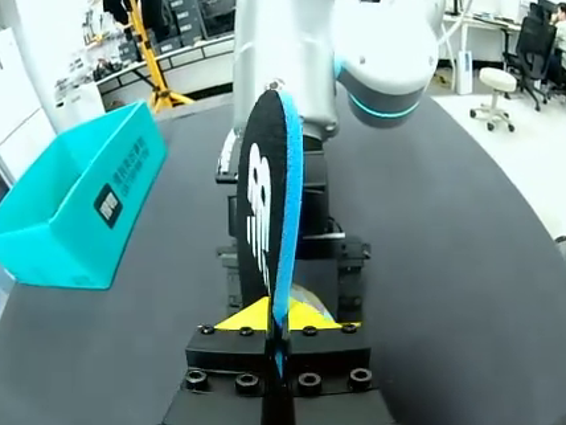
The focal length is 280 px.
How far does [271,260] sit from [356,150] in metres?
0.42

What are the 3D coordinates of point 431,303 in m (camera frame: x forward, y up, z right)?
(0.267, -0.103, 0.164)

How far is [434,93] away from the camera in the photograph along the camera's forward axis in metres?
2.27

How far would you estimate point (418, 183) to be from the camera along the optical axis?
1.309ft

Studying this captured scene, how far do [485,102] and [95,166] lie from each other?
2.97m

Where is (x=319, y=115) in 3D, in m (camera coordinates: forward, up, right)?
(0.214, 0.077, 0.029)

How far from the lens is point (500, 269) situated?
267 mm

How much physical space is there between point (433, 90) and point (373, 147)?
2.52 m

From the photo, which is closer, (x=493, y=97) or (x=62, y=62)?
(x=493, y=97)

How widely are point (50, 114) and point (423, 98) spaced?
3.45 meters

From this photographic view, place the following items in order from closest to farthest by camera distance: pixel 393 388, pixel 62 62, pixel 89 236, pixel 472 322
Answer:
pixel 393 388
pixel 472 322
pixel 89 236
pixel 62 62

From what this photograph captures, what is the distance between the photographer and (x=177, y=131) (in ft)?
2.22

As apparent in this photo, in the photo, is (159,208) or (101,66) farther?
(101,66)

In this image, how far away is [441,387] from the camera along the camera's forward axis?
201mm

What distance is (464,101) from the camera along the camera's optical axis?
2.09 meters

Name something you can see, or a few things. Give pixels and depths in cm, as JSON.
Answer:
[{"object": "insole", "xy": [271, 186], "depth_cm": 11.1}]

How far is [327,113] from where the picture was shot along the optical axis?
8.55 inches

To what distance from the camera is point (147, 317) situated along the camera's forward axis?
12.34 inches
